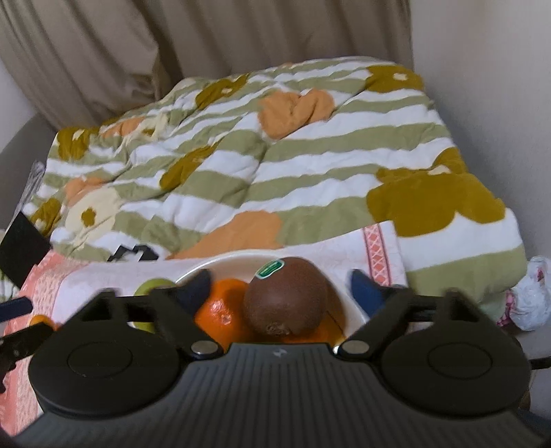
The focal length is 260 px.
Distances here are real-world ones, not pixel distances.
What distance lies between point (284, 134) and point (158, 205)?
1.280ft

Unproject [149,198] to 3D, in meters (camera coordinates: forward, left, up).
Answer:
(0.660, 0.365, 0.044)

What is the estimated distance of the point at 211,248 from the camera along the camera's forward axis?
451 millimetres

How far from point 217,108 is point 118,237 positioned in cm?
56.2

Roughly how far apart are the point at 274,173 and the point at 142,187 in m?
0.396

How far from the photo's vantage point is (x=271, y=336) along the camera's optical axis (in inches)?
5.73

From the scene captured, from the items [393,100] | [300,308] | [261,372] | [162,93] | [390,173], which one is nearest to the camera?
[261,372]

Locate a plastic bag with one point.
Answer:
(531, 293)

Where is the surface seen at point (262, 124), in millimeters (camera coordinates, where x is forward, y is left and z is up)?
(649, 44, 236)

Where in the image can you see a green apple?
(155,286)

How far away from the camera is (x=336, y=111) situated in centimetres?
66.3

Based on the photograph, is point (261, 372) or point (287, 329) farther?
point (287, 329)

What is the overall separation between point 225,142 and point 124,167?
0.464 metres

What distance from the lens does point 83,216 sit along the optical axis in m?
0.663

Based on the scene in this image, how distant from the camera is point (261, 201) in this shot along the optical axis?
0.540 metres

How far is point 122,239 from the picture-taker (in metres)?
0.573

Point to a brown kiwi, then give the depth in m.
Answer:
(286, 296), 0.139 m

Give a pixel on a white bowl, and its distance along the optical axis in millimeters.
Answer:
(220,262), 211 millimeters

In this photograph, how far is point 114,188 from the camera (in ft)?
2.246

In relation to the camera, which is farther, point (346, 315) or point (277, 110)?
point (277, 110)

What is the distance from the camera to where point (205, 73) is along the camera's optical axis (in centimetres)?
112.0
